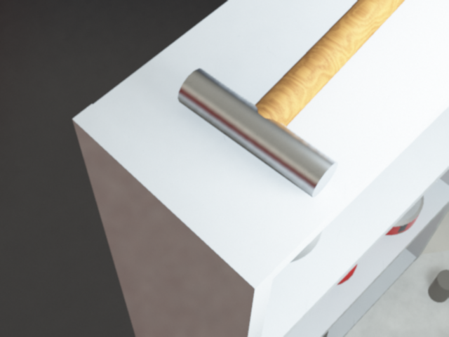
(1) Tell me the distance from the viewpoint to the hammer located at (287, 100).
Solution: From where the picture was taken, the hammer located at (287, 100) is about 48.4 centimeters away.
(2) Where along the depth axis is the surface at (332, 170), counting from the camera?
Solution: From the look of it, the surface at (332, 170) is 47.0 centimeters from the camera.
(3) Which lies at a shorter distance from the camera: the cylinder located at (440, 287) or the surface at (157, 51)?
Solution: For the cylinder located at (440, 287) versus the surface at (157, 51), closer to the camera is the cylinder located at (440, 287).
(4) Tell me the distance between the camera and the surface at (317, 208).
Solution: The camera sees the surface at (317, 208) at a depth of 47.4 centimeters.
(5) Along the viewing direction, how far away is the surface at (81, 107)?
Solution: Seen from the camera, the surface at (81, 107) lies at a depth of 216.7 centimeters.
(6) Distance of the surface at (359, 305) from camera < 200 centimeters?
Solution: Yes.
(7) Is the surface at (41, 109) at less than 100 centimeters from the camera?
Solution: No.
